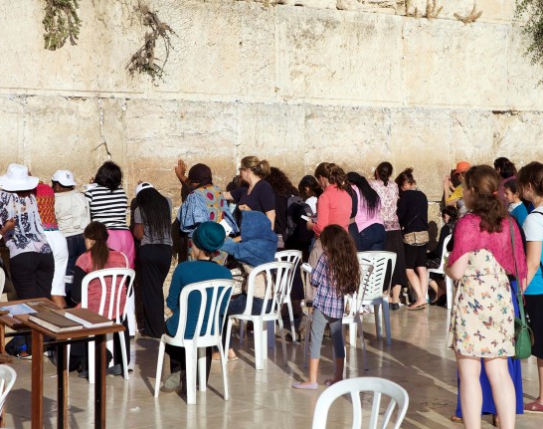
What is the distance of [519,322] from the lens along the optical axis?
5.73 m

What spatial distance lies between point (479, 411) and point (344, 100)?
6.35 metres

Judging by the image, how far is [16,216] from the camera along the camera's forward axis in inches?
329

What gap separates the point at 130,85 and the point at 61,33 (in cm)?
86

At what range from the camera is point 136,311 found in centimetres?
1008

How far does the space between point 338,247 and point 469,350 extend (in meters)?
1.82

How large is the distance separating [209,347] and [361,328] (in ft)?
4.10

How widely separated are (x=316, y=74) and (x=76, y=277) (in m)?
4.35

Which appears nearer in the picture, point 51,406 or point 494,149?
point 51,406

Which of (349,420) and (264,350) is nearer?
(349,420)

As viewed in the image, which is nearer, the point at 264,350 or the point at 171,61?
the point at 264,350

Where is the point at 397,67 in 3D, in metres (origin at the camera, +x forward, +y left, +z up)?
(11.76, -1.47, 1.72)

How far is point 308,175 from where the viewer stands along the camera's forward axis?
34.4 feet

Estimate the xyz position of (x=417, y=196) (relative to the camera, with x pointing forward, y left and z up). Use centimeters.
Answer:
(1101, -159, 20)

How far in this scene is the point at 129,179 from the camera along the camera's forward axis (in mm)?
9991

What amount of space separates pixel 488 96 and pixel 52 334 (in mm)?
8716

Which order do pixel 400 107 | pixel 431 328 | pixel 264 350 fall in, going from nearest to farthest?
pixel 264 350 → pixel 431 328 → pixel 400 107

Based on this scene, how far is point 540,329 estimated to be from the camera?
6504mm

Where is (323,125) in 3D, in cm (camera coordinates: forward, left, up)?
(1124, -58, 99)

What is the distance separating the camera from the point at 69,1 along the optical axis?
961 centimetres

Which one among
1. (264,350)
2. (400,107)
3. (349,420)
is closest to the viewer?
(349,420)

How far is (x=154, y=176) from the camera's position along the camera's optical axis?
1012cm

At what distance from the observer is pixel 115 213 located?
30.4 feet
